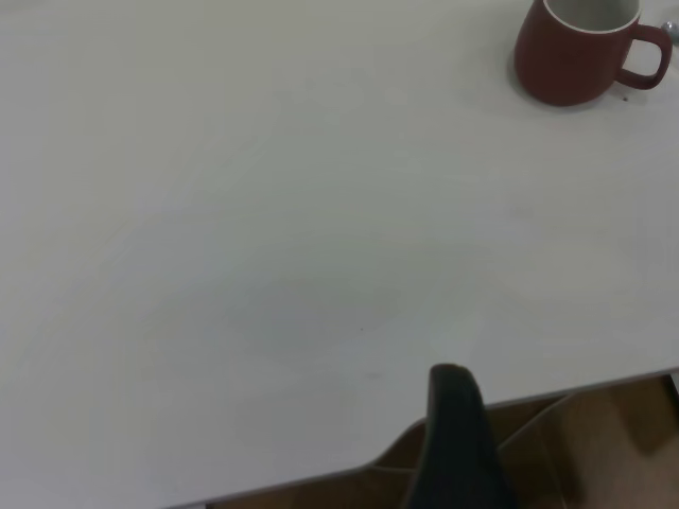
Query: From the camera, how far is the spot at pixel [169, 127]?
Result: 55.9 cm.
Query: depth of the spot at pixel [177, 171]
Result: 54.0 cm.
Query: Where along the depth axis is the spot at pixel [657, 235], counting from the camera?
Result: 51.4 cm.
Query: Along the viewing direction, how far away is the spot at pixel [637, 132]?
Result: 55.7 cm.
Query: Depth to the spot at pixel [81, 157], please.
Result: 54.5 cm.
Query: So how far away from us is the spot at pixel [419, 200] in this picture?
Result: 52.8 cm.
Query: In this picture, how far from the camera is the spot at pixel [535, 56]?
Result: 54.2 cm.
